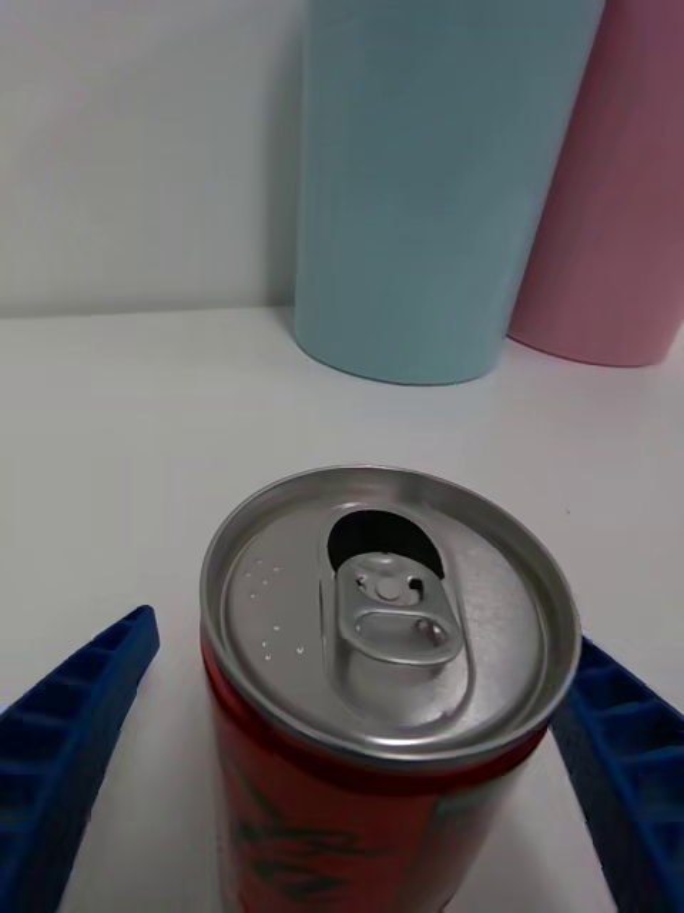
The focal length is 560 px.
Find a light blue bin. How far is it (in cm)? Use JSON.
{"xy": [428, 166], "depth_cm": 28.3}
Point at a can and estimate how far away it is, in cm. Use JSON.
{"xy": [371, 682], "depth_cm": 6.8}
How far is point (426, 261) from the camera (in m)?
0.312
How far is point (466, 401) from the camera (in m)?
0.349
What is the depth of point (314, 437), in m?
0.299
